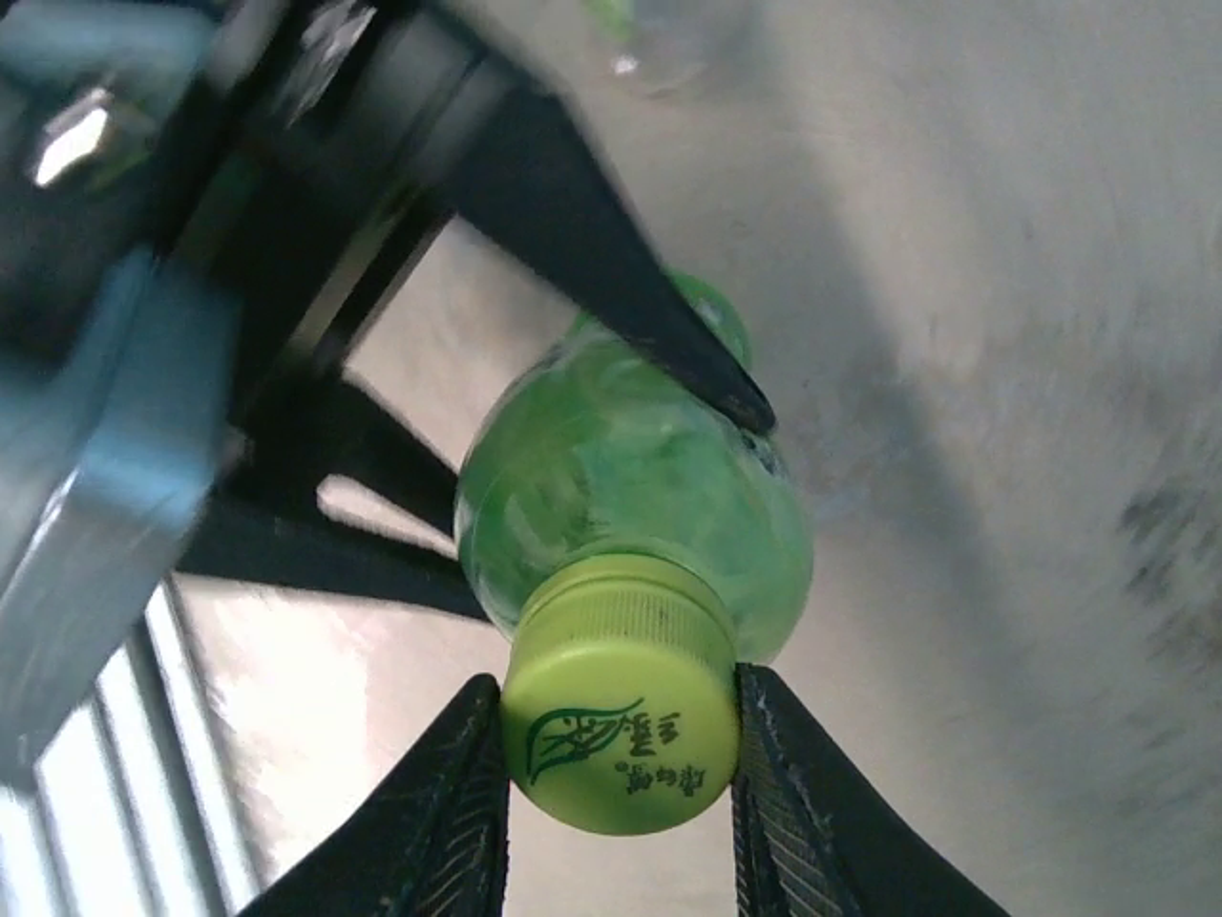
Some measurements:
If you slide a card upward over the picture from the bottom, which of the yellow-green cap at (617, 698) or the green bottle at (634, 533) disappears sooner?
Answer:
the yellow-green cap
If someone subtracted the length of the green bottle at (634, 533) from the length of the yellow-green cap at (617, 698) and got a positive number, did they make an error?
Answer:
yes
